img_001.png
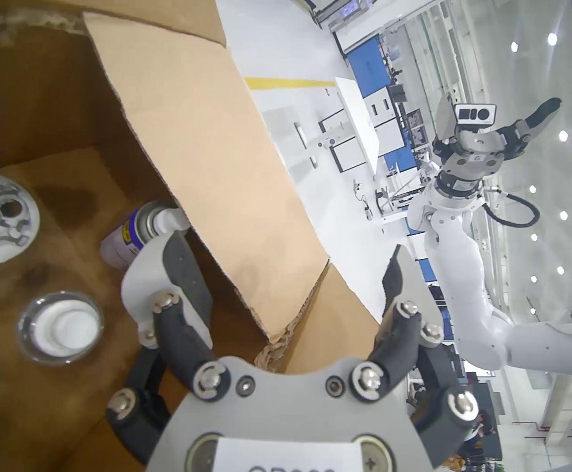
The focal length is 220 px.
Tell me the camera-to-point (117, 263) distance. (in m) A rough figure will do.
0.2 m
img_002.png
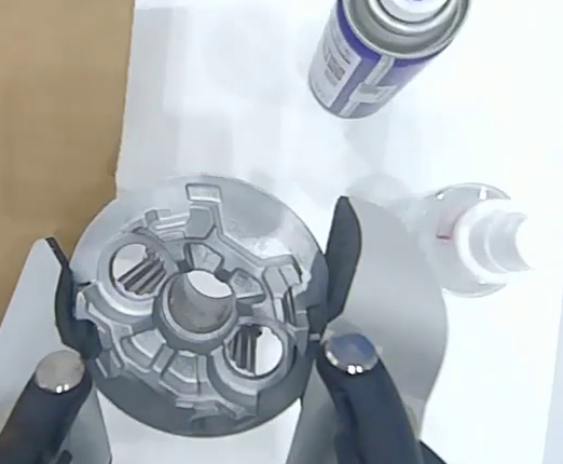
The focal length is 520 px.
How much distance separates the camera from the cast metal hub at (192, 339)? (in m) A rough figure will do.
0.1 m
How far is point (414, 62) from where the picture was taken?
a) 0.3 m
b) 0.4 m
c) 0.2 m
c)
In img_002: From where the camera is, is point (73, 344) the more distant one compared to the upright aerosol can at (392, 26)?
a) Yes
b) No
b)
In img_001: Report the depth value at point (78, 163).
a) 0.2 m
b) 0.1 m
a)
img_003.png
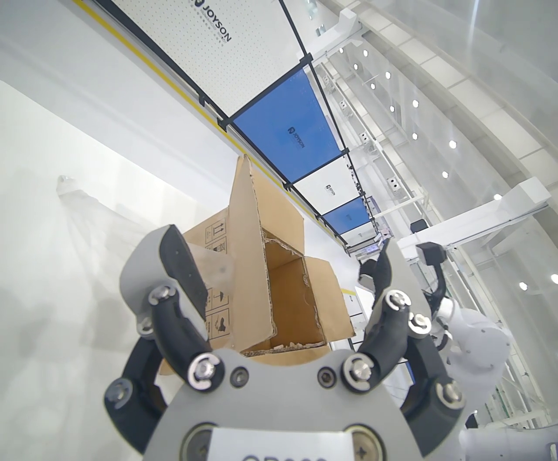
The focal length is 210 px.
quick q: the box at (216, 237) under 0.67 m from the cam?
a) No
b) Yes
b)
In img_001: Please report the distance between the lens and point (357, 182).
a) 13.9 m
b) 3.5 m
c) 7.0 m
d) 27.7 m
b)
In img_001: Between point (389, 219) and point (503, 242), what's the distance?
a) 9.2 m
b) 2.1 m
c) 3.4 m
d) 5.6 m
c)
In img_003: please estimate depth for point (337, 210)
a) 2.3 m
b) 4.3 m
b)
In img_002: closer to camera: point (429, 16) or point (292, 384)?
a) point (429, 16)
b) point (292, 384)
b)
